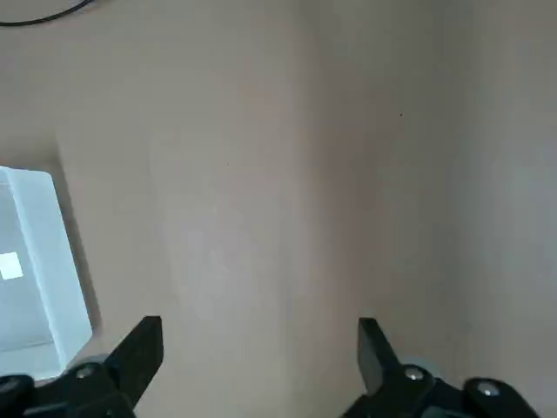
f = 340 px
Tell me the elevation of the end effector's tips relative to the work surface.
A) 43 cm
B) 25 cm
A) 43 cm
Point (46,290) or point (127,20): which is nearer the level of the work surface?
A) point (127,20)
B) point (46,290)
A) point (127,20)
